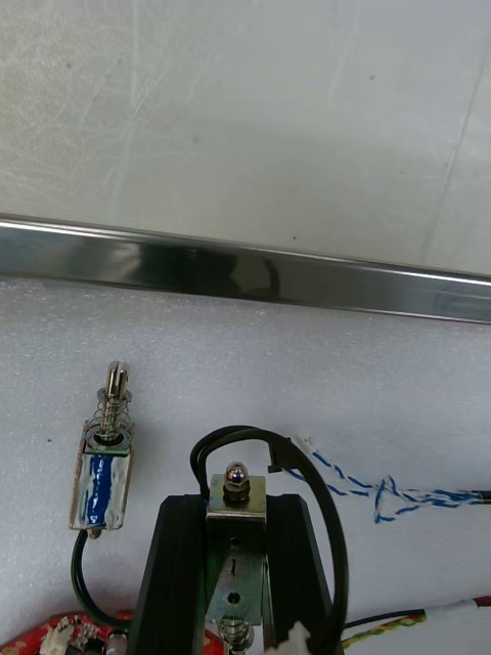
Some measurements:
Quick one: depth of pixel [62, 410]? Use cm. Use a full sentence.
Relative to the camera, pixel [62, 410] sits at a depth of 12.5 cm.
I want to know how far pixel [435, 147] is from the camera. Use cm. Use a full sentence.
From where the picture was taken, pixel [435, 147] is about 11.9 cm away.
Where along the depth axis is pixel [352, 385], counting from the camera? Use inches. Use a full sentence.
The camera is separated from pixel [352, 385] by 5.5 in.
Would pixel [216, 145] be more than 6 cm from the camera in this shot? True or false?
true
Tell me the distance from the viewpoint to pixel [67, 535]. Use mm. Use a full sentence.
Pixel [67, 535] lies at roughly 141 mm from the camera.
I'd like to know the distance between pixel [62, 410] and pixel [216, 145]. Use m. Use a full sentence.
The direct distance between pixel [62, 410] and pixel [216, 145] works out to 0.092 m.
